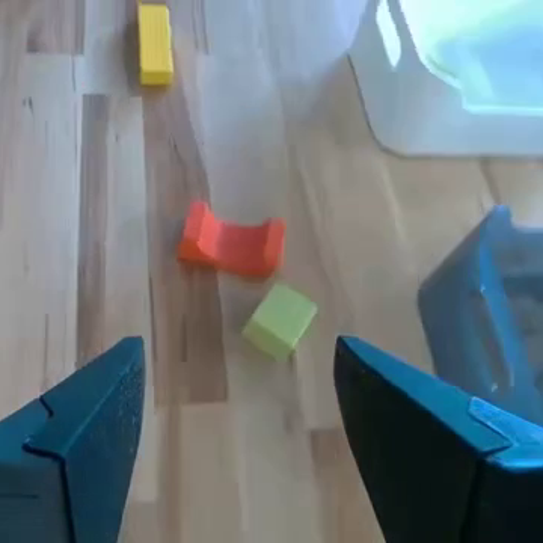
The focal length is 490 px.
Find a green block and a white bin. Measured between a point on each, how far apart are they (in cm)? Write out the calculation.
Green block: at (278, 323), depth ~ 28.0 cm
White bin: at (493, 77), depth ~ 43.3 cm
Difference across the image ~ 29.8 cm
Depth difference = 43.3 - 28.0 = 15.3 cm
Distance = sqrt(difference across the image**2 + depth difference**2) = sqrt(29.8**2 + 15.3**2) = 33.5 cm
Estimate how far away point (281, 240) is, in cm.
30.4
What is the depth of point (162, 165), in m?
0.348
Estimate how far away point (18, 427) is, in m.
0.065
